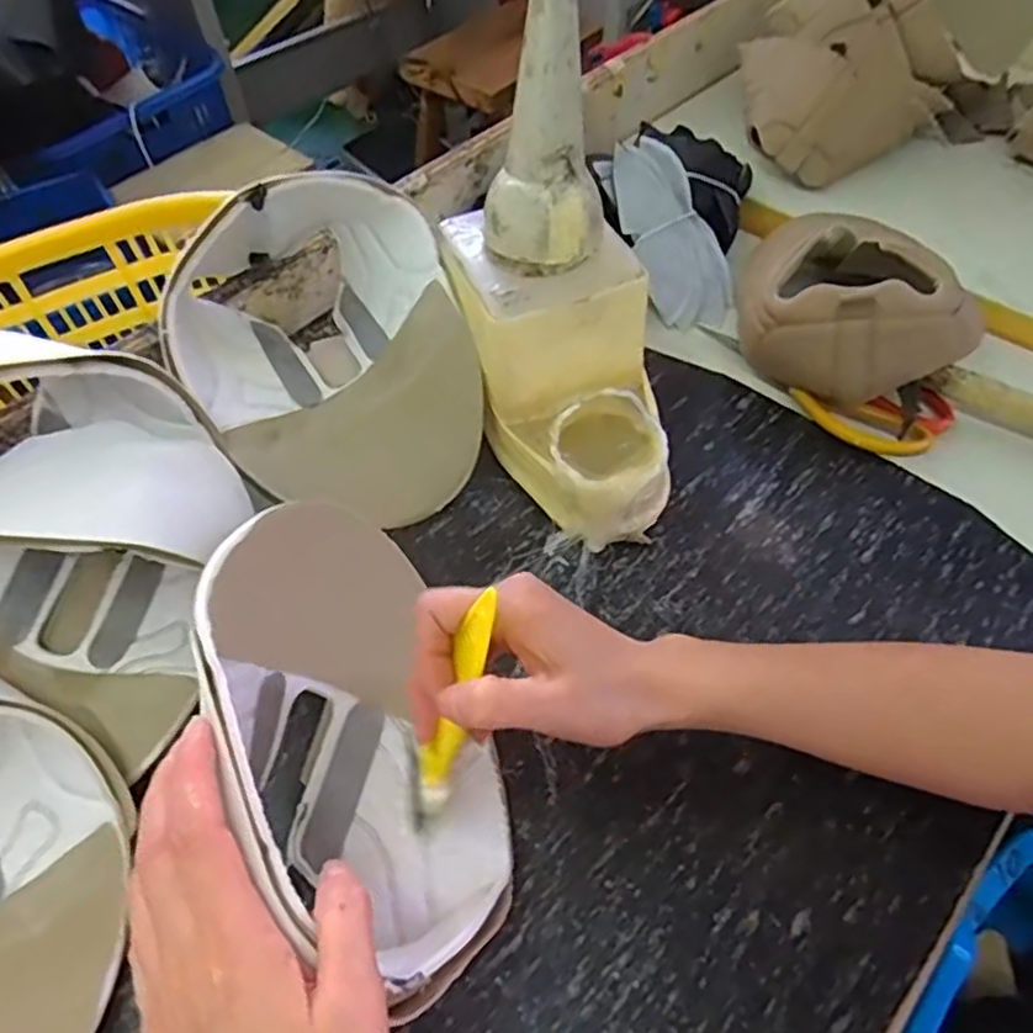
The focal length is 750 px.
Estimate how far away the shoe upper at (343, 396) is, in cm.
48.3
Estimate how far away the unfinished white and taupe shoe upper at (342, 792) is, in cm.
33.3
